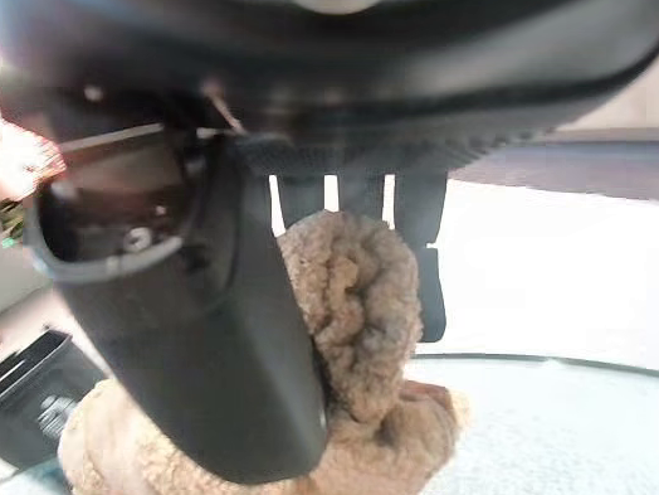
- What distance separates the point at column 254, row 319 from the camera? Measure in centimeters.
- ~5.9 centimeters
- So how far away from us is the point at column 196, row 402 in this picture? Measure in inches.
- ~2.5 inches
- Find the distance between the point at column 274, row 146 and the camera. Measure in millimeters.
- ~64 millimeters
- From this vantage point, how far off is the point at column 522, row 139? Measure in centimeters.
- ~6.3 centimeters
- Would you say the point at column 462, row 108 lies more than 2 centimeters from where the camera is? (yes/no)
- Yes
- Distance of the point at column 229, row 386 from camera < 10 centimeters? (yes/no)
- Yes
